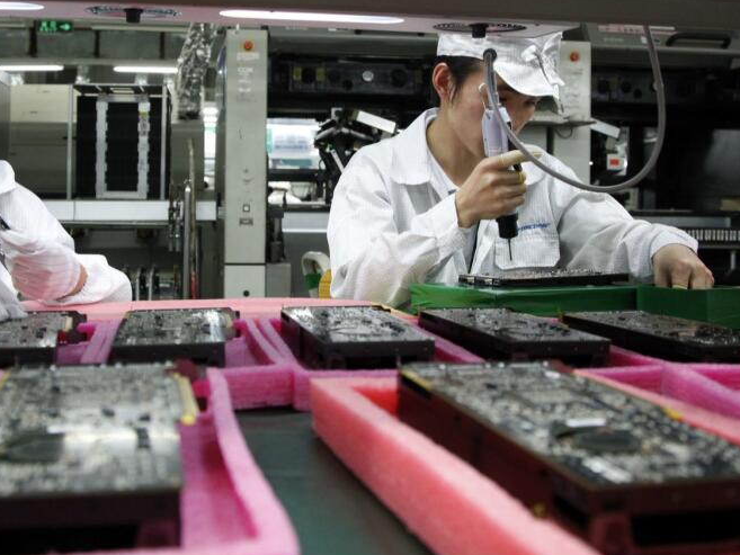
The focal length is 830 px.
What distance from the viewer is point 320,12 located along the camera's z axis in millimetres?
1287

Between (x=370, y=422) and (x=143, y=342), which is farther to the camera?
(x=143, y=342)

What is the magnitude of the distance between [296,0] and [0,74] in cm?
338

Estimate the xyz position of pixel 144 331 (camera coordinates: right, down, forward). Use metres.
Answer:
(-0.30, 0.07, 1.10)

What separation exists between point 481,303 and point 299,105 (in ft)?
8.92

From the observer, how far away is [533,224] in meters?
3.00

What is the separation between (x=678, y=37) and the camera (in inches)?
181

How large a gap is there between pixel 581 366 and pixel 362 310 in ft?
1.22

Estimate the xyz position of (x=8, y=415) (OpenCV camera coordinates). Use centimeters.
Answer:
(-29, 11, 64)

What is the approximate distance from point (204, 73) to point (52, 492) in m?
3.99

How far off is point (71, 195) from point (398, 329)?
2.87 m

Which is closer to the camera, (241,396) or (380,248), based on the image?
(241,396)

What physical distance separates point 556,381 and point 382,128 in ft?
10.2

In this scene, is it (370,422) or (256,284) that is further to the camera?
(256,284)

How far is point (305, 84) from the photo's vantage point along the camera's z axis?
397 centimetres

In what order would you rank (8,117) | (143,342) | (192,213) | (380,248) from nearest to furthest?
(143,342) → (380,248) → (192,213) → (8,117)

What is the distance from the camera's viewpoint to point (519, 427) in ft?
2.15

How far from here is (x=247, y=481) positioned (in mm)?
590

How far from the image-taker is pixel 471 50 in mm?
2473

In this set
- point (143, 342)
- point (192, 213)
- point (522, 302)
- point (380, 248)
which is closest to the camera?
point (143, 342)

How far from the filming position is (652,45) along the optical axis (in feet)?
4.75

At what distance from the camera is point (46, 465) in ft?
1.75

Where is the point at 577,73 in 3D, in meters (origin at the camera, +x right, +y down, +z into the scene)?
(0.94, -0.94, 3.99)
